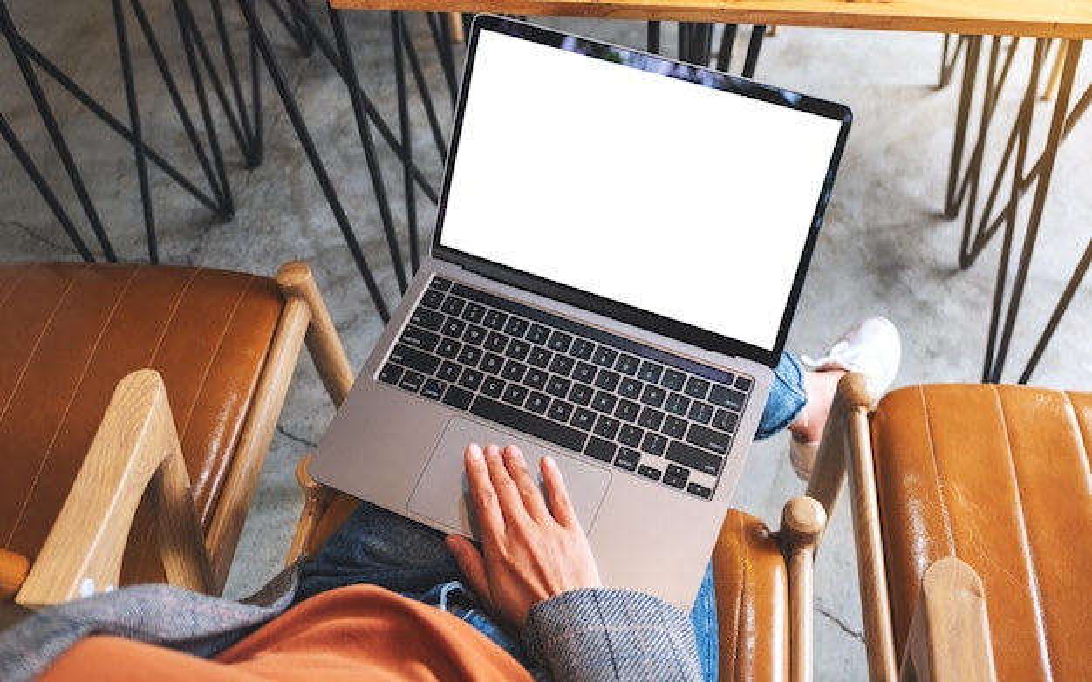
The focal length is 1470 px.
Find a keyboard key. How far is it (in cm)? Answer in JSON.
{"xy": [529, 424], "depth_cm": 115.3}
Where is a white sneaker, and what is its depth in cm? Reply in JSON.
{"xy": [853, 356], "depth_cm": 158.5}
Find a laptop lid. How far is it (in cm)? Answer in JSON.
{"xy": [625, 194], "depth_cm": 115.6}
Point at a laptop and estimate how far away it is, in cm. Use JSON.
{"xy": [599, 293], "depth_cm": 118.9}
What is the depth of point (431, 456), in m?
1.14
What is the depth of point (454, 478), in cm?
112.9
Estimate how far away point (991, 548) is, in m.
1.11
